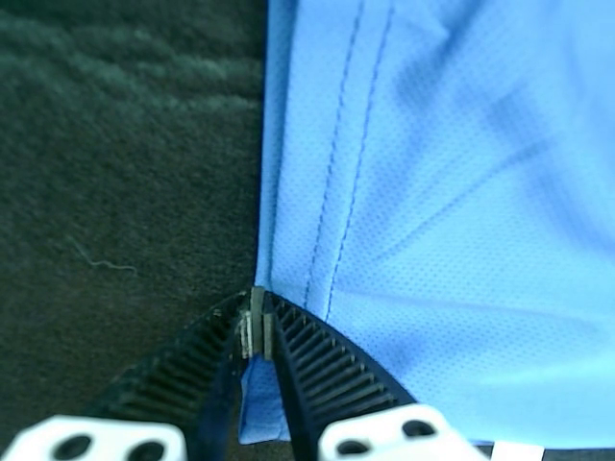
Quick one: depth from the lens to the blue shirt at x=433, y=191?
103mm
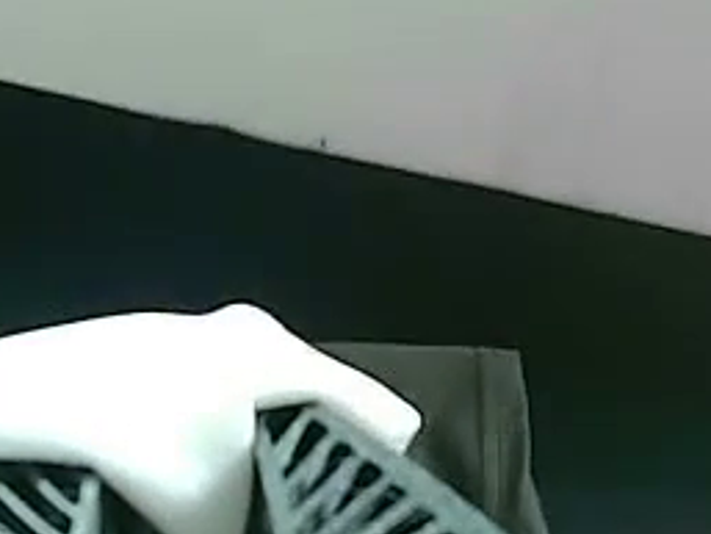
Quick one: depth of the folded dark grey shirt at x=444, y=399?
475mm
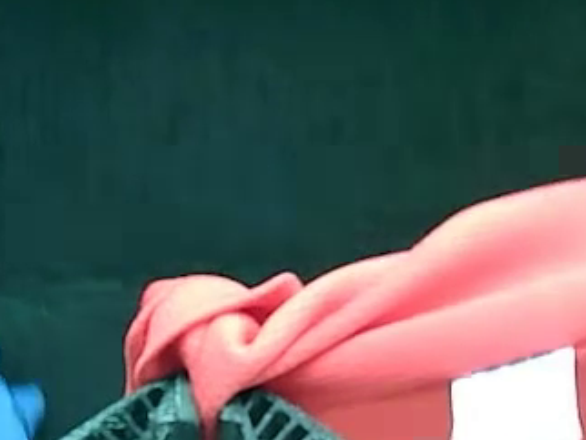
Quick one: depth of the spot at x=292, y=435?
114mm
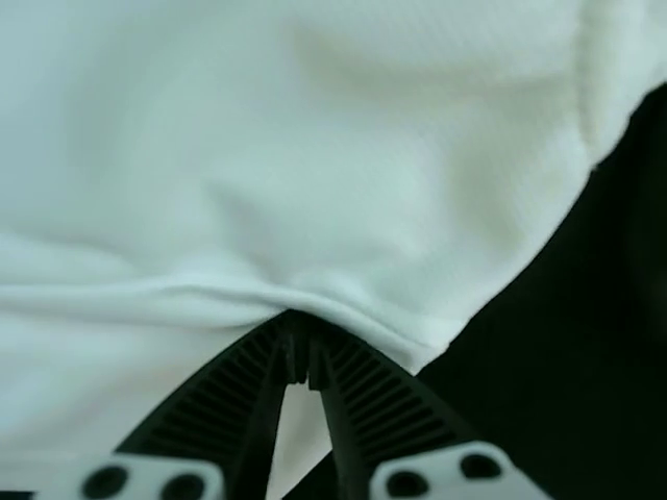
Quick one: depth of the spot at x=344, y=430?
101mm
